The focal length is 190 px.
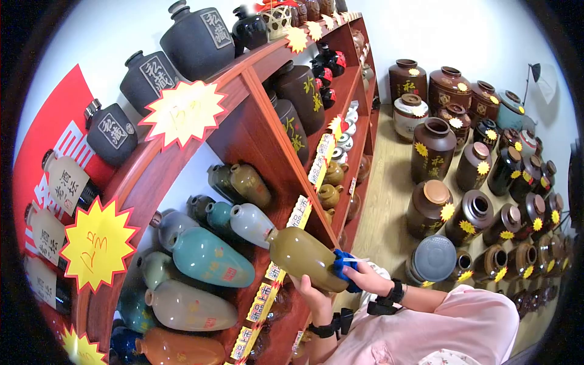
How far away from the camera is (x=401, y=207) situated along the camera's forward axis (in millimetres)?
1541

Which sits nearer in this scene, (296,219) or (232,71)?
(232,71)

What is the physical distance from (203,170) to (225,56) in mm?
390

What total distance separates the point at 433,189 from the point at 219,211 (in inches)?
48.09

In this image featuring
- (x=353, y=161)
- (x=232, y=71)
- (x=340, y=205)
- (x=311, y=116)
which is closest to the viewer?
(x=232, y=71)

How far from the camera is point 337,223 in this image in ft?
3.540

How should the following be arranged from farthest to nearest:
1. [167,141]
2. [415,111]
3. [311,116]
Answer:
[415,111]
[311,116]
[167,141]

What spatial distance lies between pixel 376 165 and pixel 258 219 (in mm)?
1793

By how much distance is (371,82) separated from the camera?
201.5 cm

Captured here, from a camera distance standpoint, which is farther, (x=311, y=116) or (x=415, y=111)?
(x=415, y=111)

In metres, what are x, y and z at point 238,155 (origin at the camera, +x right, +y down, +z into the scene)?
(-0.197, -0.099, 0.581)

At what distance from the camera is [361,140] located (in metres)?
1.469

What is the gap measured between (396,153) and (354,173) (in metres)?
1.070

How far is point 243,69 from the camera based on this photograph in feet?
0.994

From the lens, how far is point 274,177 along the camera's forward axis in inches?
23.22

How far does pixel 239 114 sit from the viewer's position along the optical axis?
1.351ft

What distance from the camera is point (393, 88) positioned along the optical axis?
2.017m

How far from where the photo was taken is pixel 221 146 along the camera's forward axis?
57.3 centimetres

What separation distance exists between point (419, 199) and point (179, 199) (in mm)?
1333

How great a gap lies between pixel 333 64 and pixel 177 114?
128.6 cm

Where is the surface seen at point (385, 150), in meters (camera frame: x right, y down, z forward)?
(1.043, -0.435, 2.057)

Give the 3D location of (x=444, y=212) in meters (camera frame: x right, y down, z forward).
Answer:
(0.975, 0.173, 0.965)

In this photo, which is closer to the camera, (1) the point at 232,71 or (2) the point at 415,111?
(1) the point at 232,71
